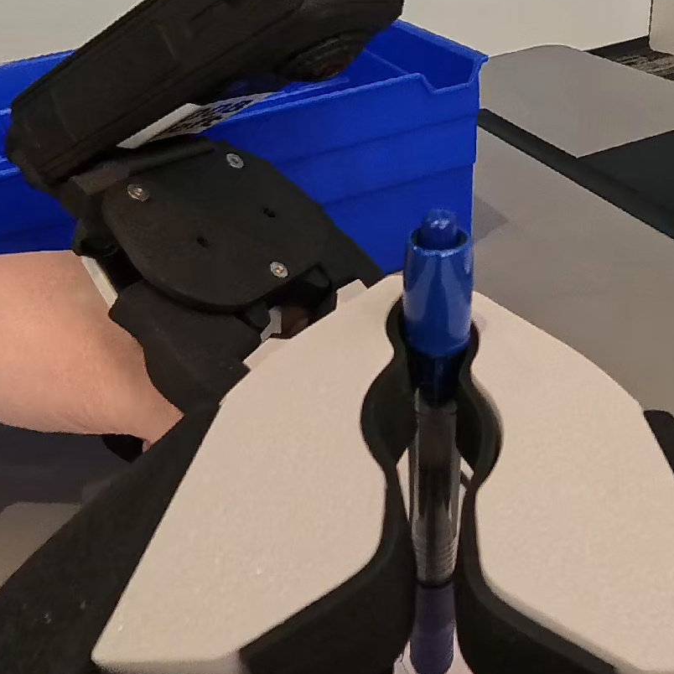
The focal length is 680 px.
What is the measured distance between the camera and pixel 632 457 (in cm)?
8.1

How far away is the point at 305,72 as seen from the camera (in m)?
0.17

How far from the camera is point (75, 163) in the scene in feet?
0.66

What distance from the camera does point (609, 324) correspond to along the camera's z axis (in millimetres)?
297

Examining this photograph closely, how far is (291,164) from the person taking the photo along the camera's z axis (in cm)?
31.0
